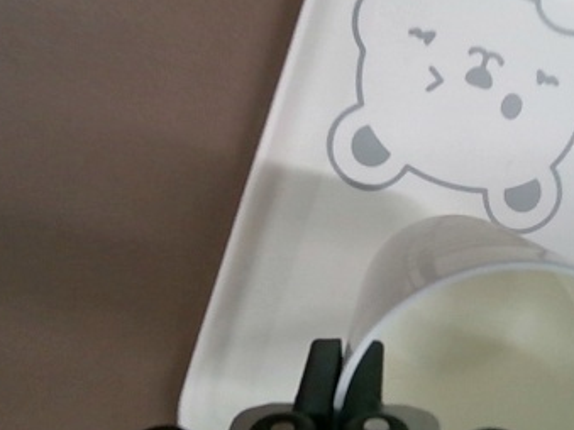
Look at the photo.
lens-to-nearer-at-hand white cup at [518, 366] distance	20.3 cm
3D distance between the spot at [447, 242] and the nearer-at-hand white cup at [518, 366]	6.1 cm
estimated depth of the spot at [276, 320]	24.1 cm
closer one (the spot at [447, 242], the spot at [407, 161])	the spot at [447, 242]
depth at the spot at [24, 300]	24.4 cm
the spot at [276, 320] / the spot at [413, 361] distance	5.1 cm
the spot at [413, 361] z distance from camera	22.2 cm
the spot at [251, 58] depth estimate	23.0 cm
